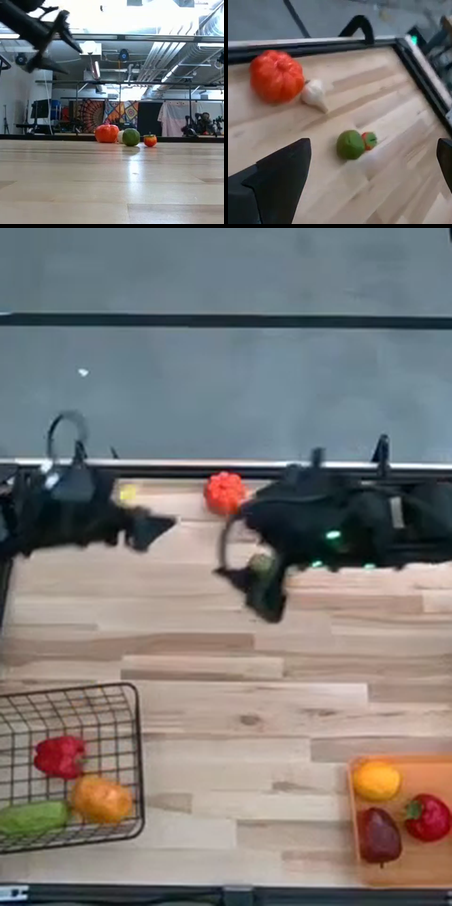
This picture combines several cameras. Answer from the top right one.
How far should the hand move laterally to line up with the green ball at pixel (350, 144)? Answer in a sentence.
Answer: Lining my fingers up with the green ball at pixel (350, 144) takes a sideways move of 24 millimetres left.
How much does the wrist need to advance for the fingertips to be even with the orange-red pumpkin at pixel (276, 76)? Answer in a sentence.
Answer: Depth-wise, along the approach, the orange-red pumpkin at pixel (276, 76) lies in front of the fingers by 189 millimetres.
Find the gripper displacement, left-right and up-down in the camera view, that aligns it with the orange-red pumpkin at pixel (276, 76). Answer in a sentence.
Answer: Lining up the fingers on the orange-red pumpkin at pixel (276, 76) means moving them 126 millimetres left and 8 millimetres up.
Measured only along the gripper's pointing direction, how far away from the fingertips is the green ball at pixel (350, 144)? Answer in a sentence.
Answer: The forward offset of the green ball at pixel (350, 144) from the gripper's fingertips along the gripper's pointing direction is 196 millimetres.
